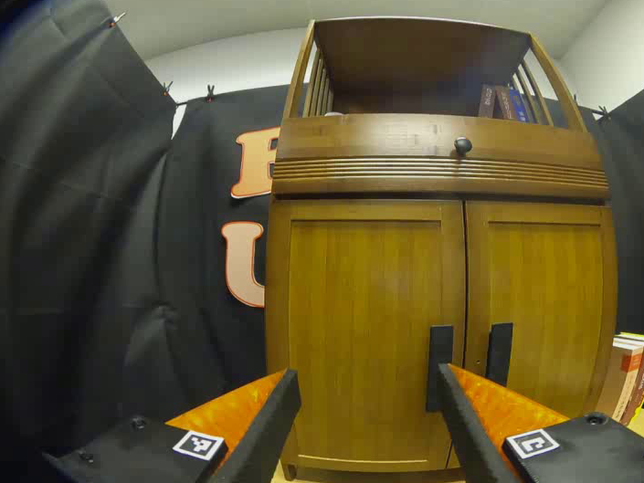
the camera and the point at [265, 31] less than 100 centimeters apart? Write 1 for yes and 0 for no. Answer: 0
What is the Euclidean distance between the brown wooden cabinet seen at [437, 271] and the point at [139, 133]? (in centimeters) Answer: approx 116.6 centimeters
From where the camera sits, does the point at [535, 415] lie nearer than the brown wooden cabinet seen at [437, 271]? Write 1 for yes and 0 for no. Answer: 1
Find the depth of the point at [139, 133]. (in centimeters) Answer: It's 91.6 centimeters away.
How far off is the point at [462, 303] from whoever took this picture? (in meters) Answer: Estimated at 0.365 meters.
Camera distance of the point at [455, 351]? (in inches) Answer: Maybe 13.8 inches.
